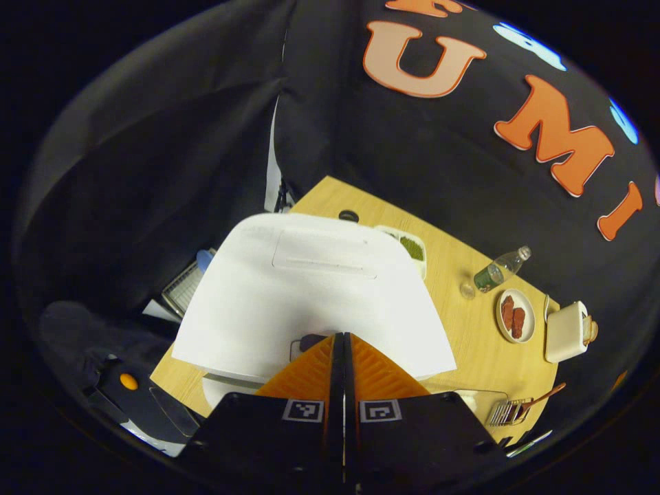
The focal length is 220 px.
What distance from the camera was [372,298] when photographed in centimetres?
21.1

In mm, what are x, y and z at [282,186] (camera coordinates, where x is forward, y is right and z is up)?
(1074, -248, 354)

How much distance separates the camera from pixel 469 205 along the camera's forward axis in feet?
1.950

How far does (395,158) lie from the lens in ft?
2.088

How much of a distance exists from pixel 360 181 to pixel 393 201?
155 millimetres

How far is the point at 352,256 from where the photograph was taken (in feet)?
0.842

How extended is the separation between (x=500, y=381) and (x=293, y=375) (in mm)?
585

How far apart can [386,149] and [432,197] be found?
0.773 ft

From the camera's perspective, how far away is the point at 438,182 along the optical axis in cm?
60.5

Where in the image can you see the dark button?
(307, 341)

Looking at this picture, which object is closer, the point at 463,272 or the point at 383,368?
the point at 383,368

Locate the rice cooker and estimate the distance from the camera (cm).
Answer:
(307, 295), 20.0 cm

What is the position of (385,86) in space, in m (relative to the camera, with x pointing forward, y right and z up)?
(0.462, 0.152, 0.536)

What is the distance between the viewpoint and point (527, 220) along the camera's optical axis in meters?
0.471

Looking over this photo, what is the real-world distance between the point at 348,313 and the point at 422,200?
628 mm

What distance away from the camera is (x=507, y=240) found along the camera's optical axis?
0.568 meters

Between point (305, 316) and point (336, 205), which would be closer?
point (305, 316)

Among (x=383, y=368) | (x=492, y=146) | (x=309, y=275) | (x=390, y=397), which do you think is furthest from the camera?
(x=492, y=146)

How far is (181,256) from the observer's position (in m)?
0.739
